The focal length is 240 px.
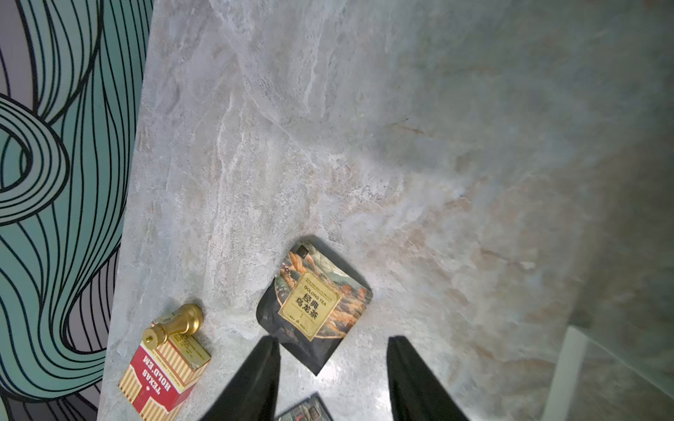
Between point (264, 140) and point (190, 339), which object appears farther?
point (190, 339)

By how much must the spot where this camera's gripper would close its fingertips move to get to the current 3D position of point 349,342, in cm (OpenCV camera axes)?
(1.5, 5.2, 10.7)

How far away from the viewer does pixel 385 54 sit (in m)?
0.188

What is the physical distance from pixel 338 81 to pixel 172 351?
0.929 feet

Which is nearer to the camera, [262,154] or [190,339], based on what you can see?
[262,154]

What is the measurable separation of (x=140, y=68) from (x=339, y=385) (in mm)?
410

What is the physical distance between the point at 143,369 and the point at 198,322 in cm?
7.8

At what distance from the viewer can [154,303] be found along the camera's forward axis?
263 mm

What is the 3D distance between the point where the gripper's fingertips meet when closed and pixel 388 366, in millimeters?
24

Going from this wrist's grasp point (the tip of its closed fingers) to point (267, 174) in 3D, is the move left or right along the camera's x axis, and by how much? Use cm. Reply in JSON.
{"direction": "left", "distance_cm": 6.1}

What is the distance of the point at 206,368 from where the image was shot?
244mm

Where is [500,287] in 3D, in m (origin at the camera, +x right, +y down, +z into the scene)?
(0.120, 0.049, 0.169)

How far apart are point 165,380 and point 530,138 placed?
372mm

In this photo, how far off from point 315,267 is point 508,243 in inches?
5.74

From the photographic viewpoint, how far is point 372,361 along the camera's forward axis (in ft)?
0.645

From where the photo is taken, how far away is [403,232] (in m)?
0.187

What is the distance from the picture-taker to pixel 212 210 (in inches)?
9.39

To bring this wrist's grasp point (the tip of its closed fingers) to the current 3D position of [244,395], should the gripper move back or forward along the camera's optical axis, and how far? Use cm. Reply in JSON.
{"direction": "back", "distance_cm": 3.1}

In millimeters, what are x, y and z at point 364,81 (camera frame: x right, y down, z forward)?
(26, -102, 193)

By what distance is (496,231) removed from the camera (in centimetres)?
16.9

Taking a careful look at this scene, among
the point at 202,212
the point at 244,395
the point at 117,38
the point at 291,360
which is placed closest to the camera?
the point at 244,395

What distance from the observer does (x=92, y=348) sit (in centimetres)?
32.4

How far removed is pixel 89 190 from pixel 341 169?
310mm

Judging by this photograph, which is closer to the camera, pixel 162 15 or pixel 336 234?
pixel 336 234

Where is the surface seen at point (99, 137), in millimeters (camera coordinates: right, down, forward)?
(-277, -86, 280)

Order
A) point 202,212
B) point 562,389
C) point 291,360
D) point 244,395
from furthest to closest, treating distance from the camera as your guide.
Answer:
point 202,212 > point 291,360 > point 562,389 > point 244,395

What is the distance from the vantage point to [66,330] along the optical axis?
0.957 ft
